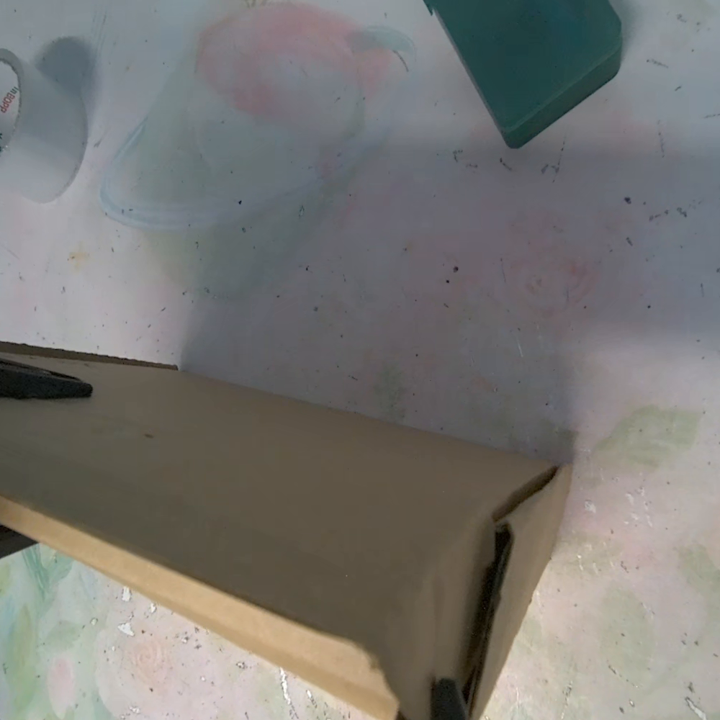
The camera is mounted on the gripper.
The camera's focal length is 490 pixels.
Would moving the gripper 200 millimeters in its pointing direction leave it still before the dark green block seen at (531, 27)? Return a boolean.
True
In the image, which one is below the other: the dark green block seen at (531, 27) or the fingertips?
The fingertips
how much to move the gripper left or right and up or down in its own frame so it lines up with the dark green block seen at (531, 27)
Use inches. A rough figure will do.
right: 2 / up: 6
